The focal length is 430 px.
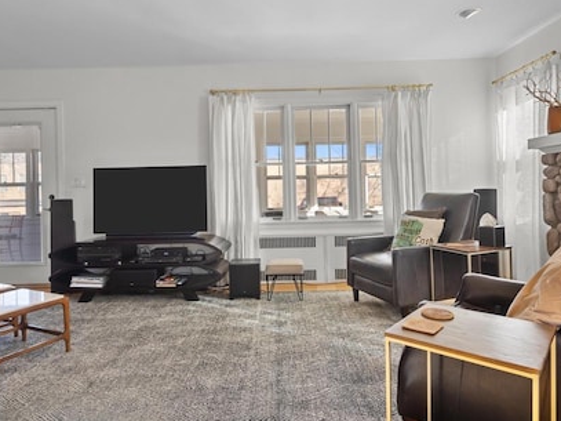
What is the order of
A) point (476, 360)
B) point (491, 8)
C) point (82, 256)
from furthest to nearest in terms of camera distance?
point (82, 256) → point (491, 8) → point (476, 360)

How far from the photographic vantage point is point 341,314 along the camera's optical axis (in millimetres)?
3578

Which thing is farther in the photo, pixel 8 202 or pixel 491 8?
pixel 8 202

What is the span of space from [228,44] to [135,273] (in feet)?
7.67

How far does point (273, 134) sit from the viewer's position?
189 inches

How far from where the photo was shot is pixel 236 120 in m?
4.57

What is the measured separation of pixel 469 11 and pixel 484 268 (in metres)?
2.06

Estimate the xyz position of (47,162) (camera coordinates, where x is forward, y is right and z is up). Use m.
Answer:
(4.69, -2.57, 0.54)

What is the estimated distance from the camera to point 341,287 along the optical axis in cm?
450

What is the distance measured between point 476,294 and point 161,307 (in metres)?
2.73

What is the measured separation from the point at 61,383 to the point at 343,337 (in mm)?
1768

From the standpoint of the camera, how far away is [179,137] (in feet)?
15.4

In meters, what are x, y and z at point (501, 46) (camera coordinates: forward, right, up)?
(4.28, 2.19, 1.64)

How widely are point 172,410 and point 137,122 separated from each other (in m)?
3.43

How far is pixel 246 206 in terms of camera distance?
4565 mm

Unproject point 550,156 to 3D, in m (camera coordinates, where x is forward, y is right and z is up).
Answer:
(3.58, 2.22, 0.45)

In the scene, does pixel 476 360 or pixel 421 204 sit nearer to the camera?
pixel 476 360

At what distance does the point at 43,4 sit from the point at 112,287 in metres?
2.45

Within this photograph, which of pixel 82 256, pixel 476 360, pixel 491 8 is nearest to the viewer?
pixel 476 360

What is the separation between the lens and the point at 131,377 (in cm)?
242

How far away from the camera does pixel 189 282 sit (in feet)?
13.3

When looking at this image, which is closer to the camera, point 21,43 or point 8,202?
point 21,43

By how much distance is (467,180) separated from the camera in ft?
15.6
